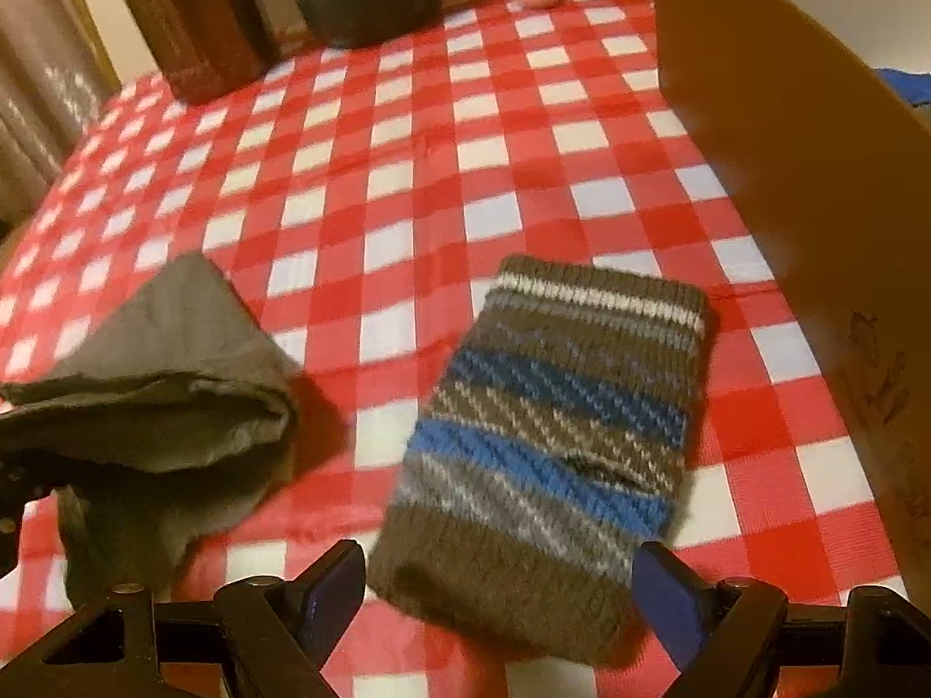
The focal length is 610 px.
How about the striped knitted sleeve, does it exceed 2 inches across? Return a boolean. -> true
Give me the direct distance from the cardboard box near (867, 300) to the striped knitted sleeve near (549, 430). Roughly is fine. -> That's roughly 4 inches.
